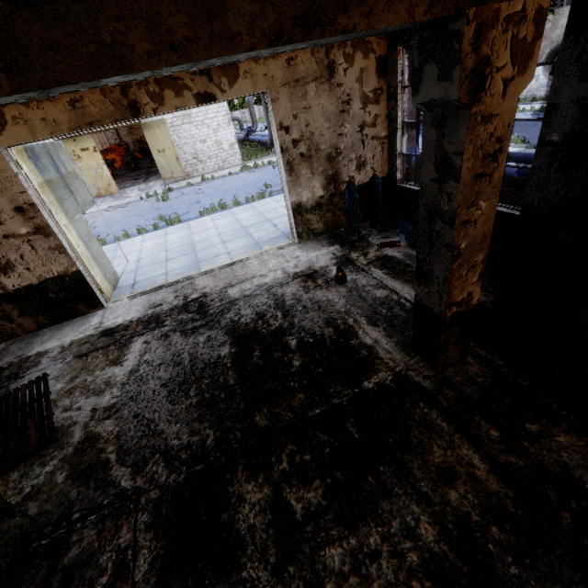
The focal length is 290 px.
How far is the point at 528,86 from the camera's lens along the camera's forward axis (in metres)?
23.1

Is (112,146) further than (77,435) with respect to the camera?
Yes

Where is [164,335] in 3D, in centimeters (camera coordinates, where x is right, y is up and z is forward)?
(-275, -89, 627)

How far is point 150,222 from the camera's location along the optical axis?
561 inches

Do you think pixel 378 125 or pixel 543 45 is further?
pixel 543 45

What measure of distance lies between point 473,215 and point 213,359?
14.9 ft

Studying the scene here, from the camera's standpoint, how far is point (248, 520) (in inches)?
125

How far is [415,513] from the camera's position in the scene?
2963 millimetres

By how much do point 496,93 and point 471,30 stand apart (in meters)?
0.57

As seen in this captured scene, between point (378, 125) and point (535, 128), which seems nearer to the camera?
point (378, 125)

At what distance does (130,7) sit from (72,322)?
794 centimetres

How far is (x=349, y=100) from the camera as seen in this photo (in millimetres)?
7531

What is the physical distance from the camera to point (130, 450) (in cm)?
414

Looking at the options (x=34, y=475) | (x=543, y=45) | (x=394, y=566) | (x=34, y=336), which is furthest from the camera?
(x=543, y=45)

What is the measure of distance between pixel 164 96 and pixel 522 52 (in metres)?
6.33

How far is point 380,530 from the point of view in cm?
290

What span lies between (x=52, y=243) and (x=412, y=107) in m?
11.4

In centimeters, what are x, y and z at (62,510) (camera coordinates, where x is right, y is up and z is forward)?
(-287, -267, 363)

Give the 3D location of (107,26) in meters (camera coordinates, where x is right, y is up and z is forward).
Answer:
(-0.99, 1.42, 1.56)

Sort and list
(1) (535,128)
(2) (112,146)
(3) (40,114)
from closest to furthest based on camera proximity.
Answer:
(3) (40,114)
(1) (535,128)
(2) (112,146)

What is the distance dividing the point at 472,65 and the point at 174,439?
5278mm

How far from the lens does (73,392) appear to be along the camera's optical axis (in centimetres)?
533

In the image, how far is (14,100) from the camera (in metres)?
1.77
